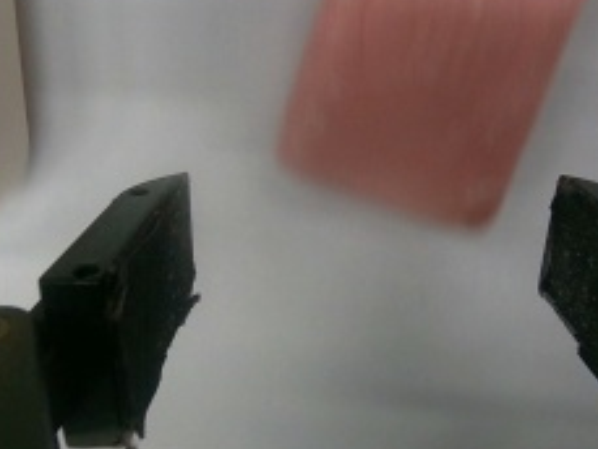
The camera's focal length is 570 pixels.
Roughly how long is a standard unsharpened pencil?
A standard unsharpened pencil is about 19 centimetres long.
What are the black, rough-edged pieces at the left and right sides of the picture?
The gripper's jaws
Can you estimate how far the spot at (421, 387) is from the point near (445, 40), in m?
0.100
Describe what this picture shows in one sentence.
A gripper's two dark jaws are open above a pale surface, with a blurry reddish-pink, flat-looking rectangular object near the top and part of a beige object at the left edge.
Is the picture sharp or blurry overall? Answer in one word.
Blurry
